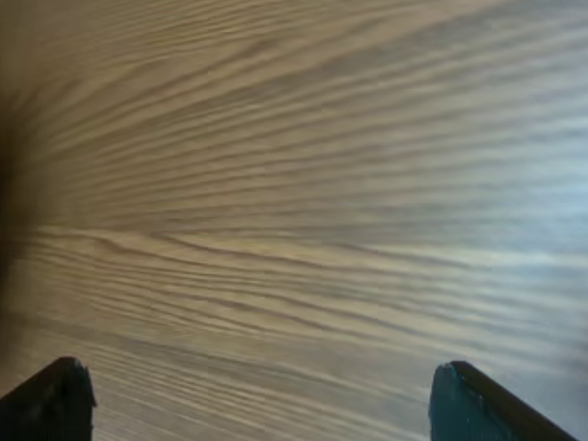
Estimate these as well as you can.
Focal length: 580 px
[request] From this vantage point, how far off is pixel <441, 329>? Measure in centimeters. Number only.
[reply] 28.7
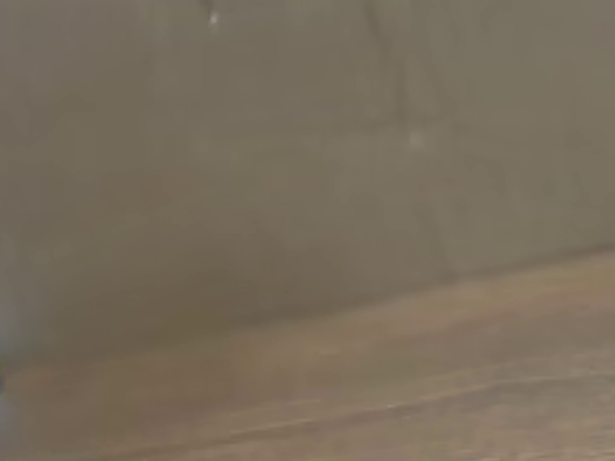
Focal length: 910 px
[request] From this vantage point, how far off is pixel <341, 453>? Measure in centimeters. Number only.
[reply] 48.9
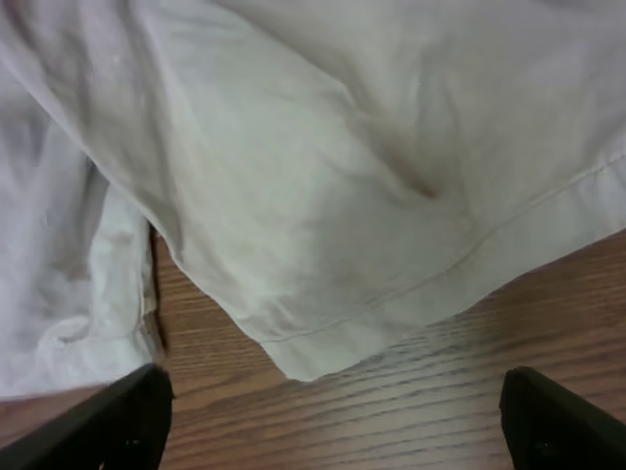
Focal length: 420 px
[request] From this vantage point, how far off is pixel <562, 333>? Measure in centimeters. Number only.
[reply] 20.6
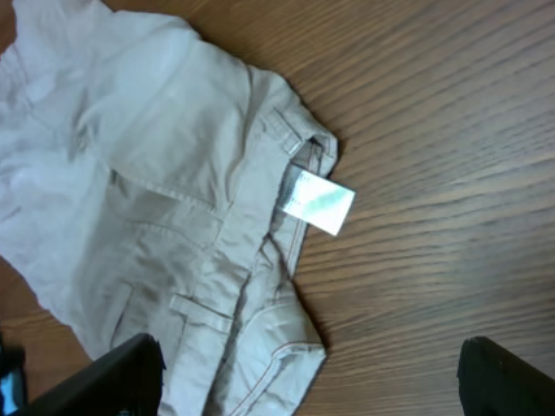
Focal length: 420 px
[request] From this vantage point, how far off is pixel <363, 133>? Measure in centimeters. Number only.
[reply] 30.4
